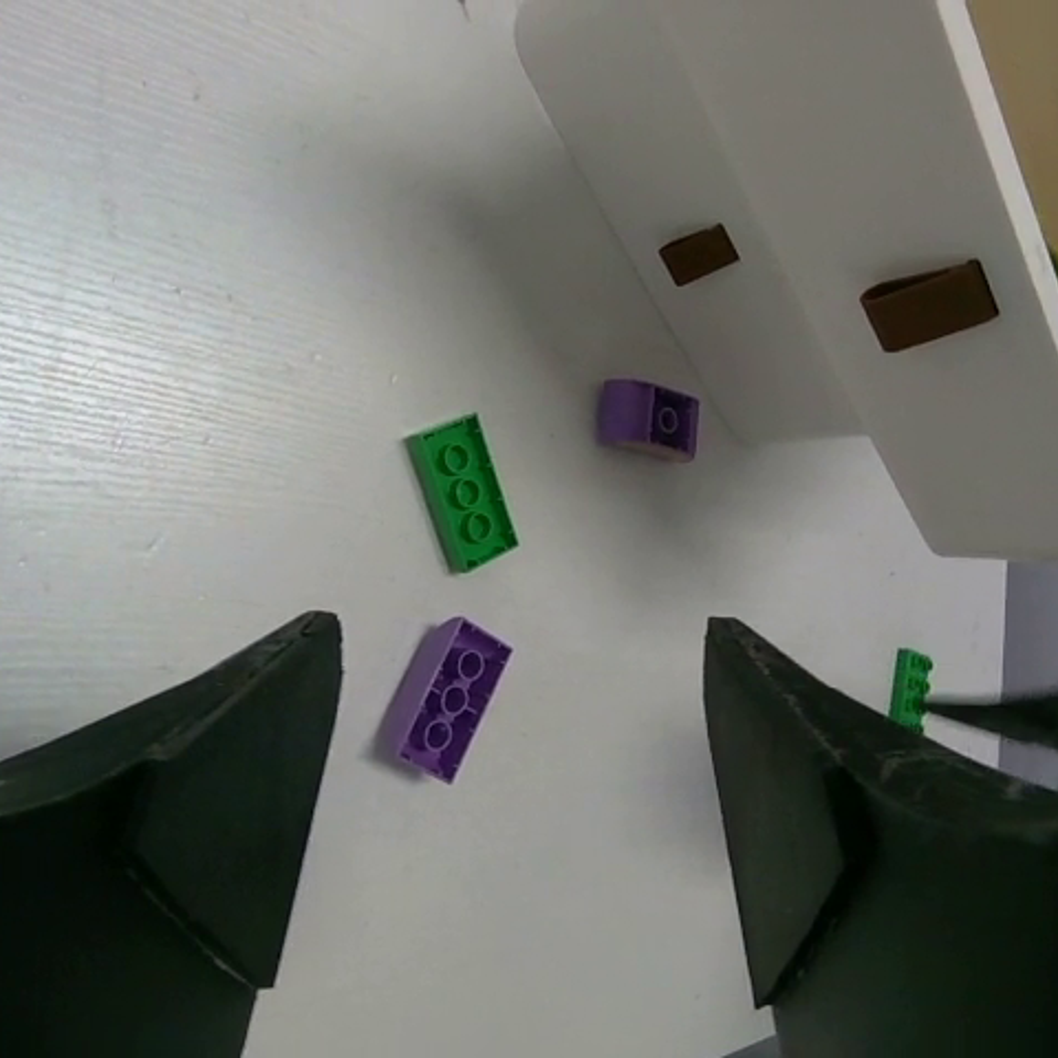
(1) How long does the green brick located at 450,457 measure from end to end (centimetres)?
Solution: 6.4
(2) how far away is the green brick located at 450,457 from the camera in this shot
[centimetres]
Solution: 37.9
